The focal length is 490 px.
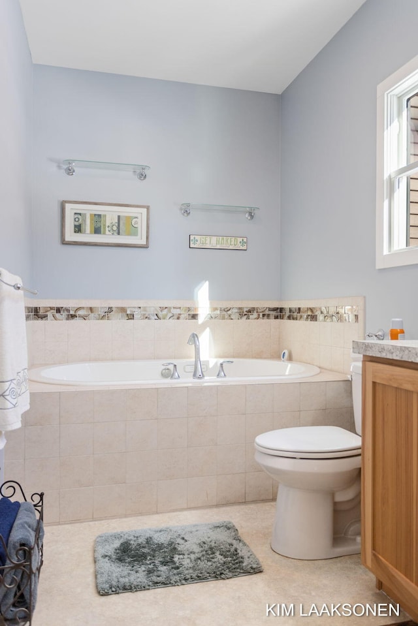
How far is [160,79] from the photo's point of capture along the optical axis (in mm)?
3543

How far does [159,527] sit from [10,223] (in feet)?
5.40

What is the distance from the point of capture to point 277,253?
3.82m

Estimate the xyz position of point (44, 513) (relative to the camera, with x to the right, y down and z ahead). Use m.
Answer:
(-0.77, 0.93, 2.28)

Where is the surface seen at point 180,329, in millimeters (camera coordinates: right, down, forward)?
(-206, 123, 3545)

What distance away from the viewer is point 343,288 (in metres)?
2.86

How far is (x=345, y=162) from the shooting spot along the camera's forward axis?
2.85m

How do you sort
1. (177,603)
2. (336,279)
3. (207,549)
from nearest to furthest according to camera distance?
(177,603)
(207,549)
(336,279)

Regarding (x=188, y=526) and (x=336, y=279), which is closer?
(x=188, y=526)

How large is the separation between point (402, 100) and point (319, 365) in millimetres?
1599

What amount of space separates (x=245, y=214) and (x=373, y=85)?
1.39 metres

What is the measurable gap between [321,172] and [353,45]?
729 millimetres

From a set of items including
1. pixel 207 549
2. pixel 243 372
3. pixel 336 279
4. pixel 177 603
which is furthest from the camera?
pixel 243 372

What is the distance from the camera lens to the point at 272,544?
205cm

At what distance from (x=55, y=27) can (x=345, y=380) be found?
2666mm

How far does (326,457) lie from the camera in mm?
1905

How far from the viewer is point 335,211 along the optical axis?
298cm

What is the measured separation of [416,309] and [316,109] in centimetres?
169

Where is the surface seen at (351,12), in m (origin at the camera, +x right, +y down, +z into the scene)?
(0.79, -1.67, 2.72)

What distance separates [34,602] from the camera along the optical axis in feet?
4.96

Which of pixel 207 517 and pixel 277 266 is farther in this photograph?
pixel 277 266

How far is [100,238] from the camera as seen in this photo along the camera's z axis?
3.42 metres

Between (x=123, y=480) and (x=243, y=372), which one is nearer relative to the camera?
(x=123, y=480)
